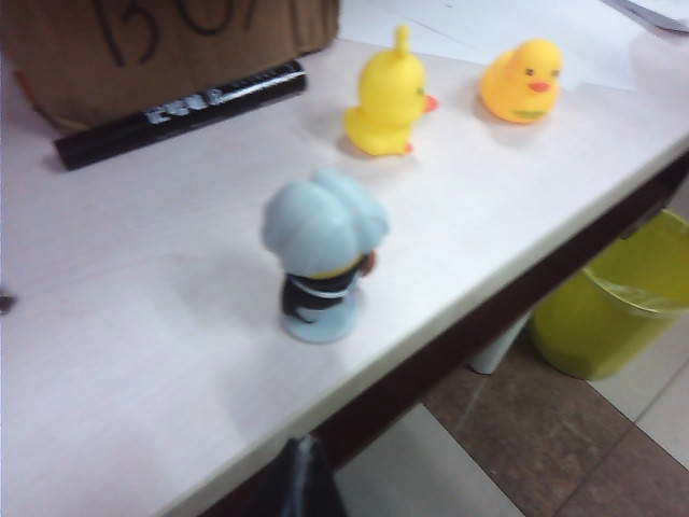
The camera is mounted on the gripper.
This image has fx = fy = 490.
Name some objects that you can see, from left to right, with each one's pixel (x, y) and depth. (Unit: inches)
1. brown cardboard box: [83, 64]; 9.4 in
2. black marker: [165, 121]; 10.0 in
3. light blue figurine: [324, 231]; 5.7 in
4. yellow toy duck: [392, 82]; 9.3 in
5. yellow toy duck: [521, 85]; 10.8 in
6. white paper sheet: [594, 40]; 14.3 in

